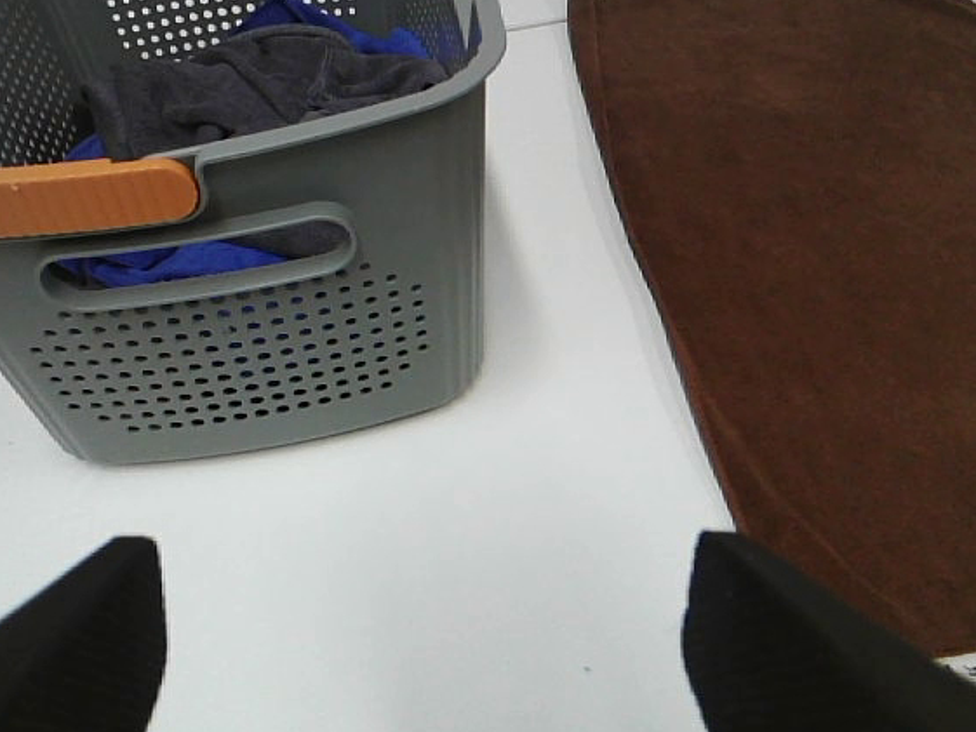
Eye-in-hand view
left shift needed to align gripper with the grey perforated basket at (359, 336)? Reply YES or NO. YES
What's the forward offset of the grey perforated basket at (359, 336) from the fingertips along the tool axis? Roughly 10.6 in.
